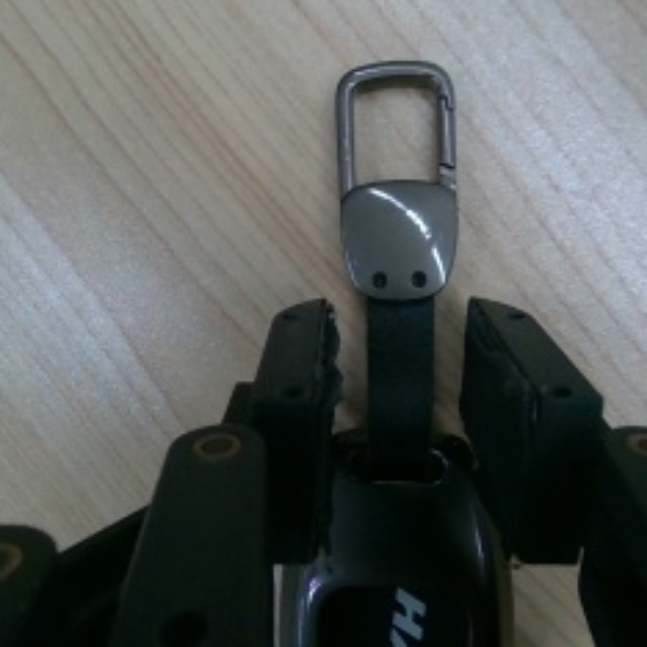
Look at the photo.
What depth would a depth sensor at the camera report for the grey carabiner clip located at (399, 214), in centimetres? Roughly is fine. 9
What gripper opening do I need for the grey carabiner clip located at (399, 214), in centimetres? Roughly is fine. 2
